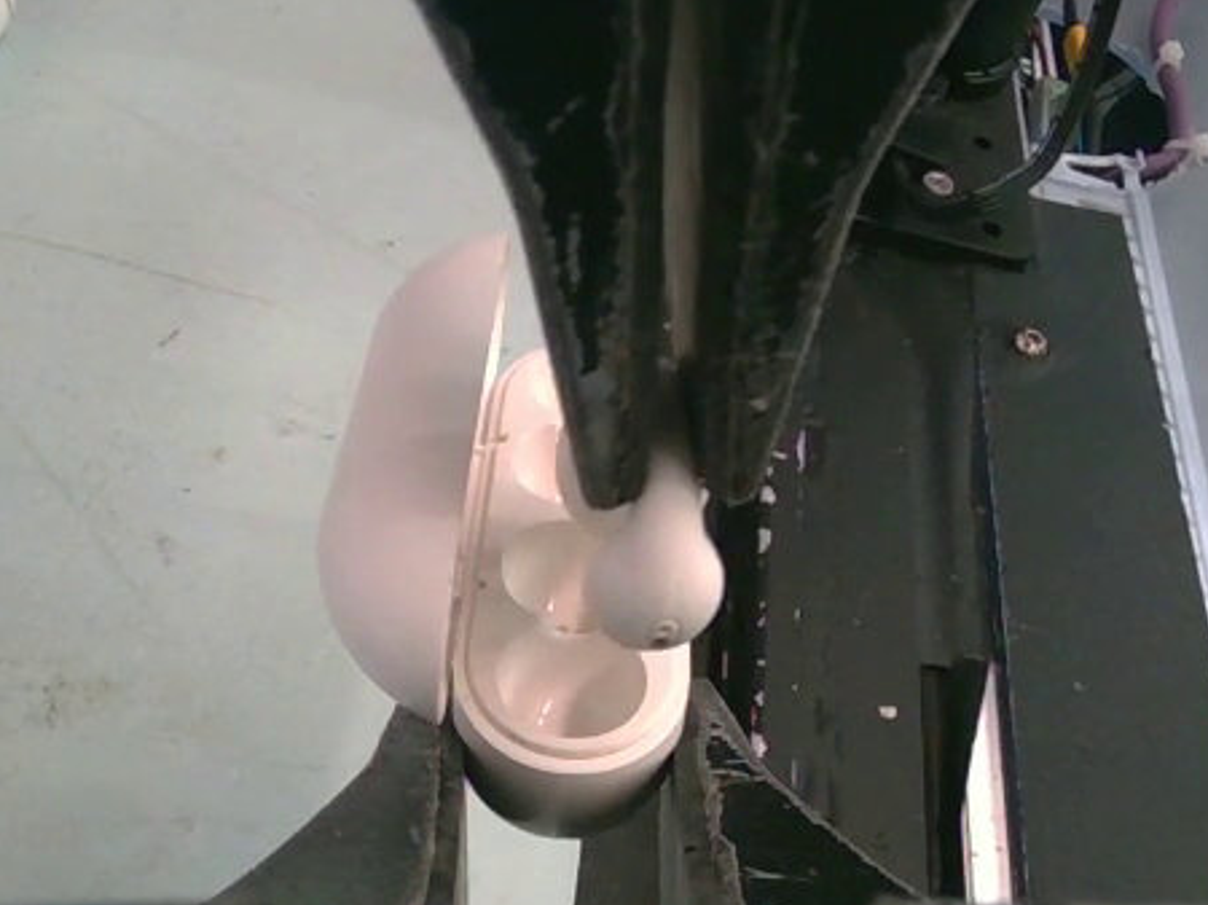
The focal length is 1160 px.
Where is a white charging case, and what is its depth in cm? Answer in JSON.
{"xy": [452, 554], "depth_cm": 11.0}
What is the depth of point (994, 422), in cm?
31.1
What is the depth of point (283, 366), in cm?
27.8
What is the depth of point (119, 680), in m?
0.230
